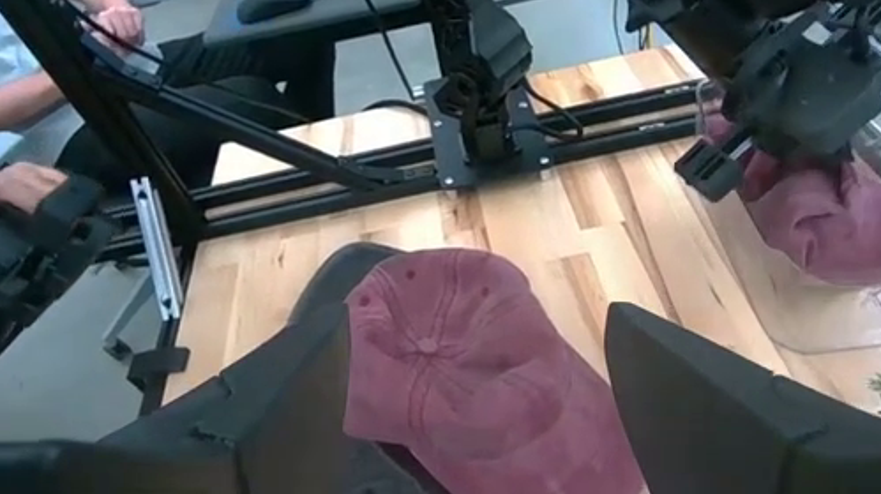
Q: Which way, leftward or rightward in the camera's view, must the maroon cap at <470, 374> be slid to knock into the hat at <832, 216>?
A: Rightward.
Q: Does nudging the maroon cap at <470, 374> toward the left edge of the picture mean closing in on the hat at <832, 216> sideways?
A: No.
